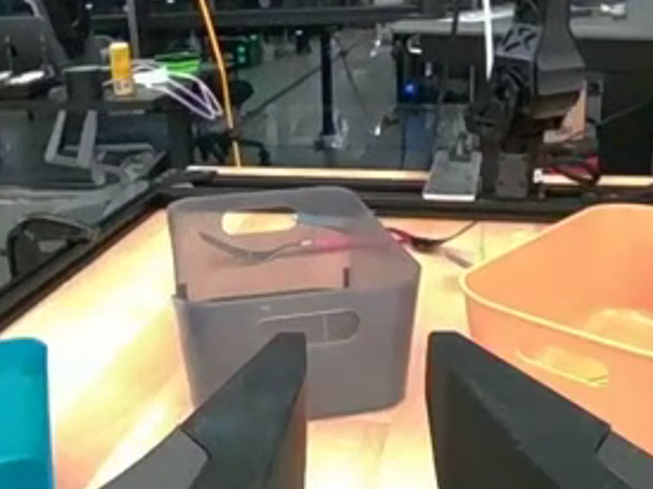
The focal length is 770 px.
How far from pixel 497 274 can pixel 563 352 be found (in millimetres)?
84

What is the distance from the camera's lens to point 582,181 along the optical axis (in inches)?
30.90

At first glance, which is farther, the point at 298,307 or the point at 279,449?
the point at 298,307

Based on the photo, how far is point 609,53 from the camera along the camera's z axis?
3.506 ft

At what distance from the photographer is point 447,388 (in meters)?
0.093

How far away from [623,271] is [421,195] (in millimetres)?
277

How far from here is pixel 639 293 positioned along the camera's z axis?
21.05 inches

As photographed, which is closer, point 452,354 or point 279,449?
point 279,449

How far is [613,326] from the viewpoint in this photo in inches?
20.71

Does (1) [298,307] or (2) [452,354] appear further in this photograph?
(1) [298,307]

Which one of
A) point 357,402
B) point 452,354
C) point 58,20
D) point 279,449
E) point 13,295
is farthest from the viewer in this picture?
point 58,20

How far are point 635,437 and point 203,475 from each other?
34.2 centimetres

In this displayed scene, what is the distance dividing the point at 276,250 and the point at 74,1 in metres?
3.197

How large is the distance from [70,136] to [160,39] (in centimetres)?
65.0

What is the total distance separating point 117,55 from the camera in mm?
2116

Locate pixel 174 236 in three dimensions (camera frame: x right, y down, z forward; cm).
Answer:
(-11.1, -0.6, 55.3)

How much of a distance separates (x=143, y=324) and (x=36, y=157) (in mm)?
3746

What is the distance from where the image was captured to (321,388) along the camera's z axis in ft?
1.390

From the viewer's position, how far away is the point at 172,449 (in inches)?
2.72

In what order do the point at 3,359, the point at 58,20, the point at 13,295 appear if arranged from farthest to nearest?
the point at 58,20, the point at 13,295, the point at 3,359

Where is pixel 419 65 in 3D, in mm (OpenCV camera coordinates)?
(169, -332, 1424)

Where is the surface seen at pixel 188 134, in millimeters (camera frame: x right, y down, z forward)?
(-432, -345, 2376)

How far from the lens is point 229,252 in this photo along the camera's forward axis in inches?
23.01
